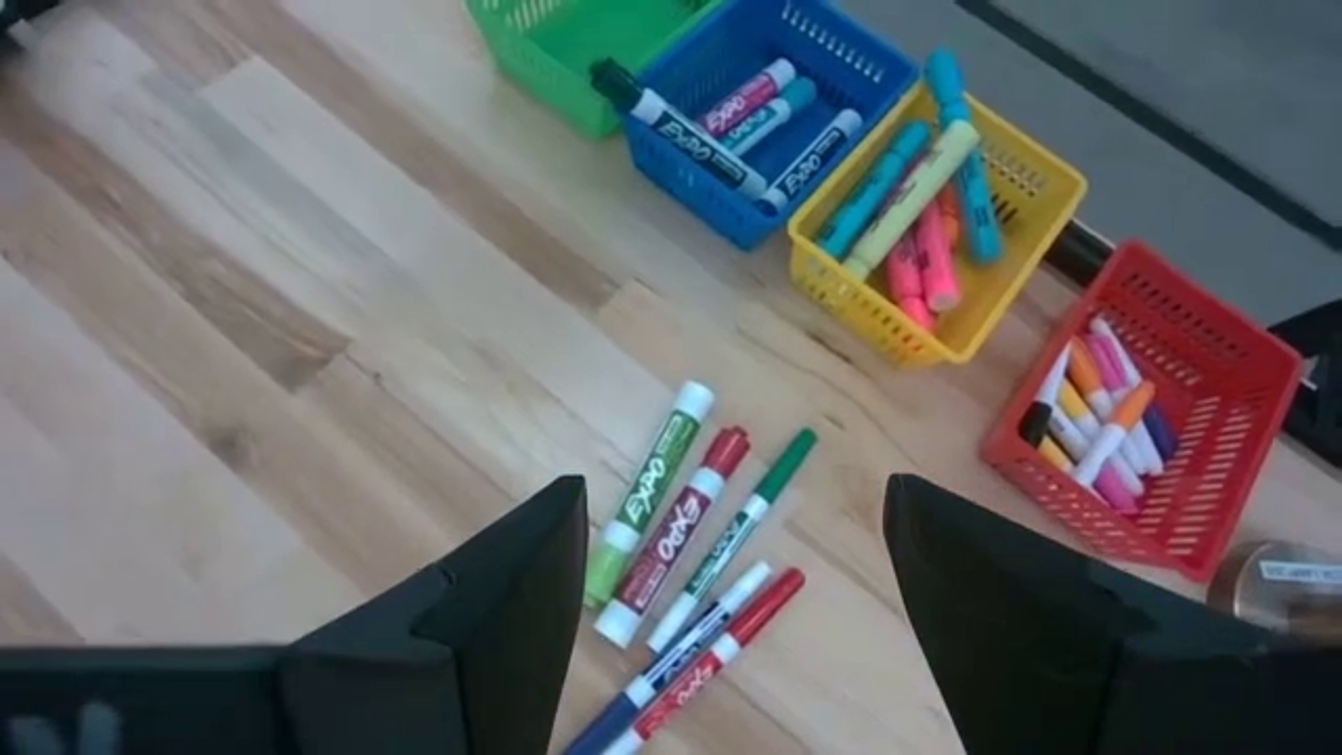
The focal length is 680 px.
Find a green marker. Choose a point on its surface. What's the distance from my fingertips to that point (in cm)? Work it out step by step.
Where the fingertips would meet: pixel (740, 498), depth ≈ 10.9 cm
Green marker: pixel (781, 472), depth ≈ 35.3 cm
Ahead = object depth - fingertip depth = 35.3 - 10.9 = 24.4 cm
Right of the fingertips ≈ 4.5 cm
Down from the fingertips ≈ 2.9 cm
Total distance = √(ahead² + right² + down²) = √(24.4² + 4.5² + 2.9²) = 25.0 cm
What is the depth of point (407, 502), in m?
0.333
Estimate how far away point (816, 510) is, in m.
0.357
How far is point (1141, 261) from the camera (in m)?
0.374
